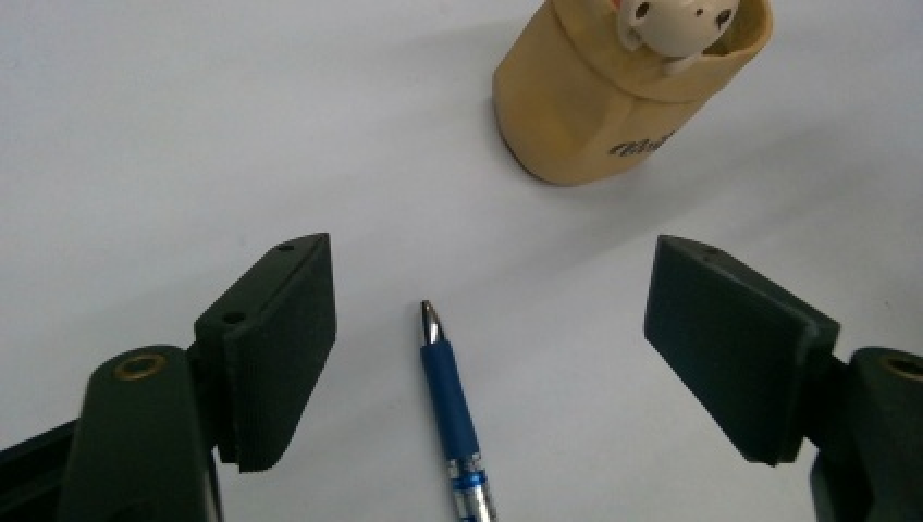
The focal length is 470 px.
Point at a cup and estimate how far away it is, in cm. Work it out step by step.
Pixel: (610, 107)
Opposite edges: (493, 93), (717, 93)
Apparent size = 717 − 493 = 224 px
Actual size ≈ 8.7 cm
Depth = focal length × actual size ÷ apparent size = 470 × 8.7 ÷ 224 = 18.3 cm
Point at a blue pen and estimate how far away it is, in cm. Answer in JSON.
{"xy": [456, 418], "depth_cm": 15.7}
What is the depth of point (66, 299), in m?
0.148
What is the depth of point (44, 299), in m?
0.146
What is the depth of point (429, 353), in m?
0.164
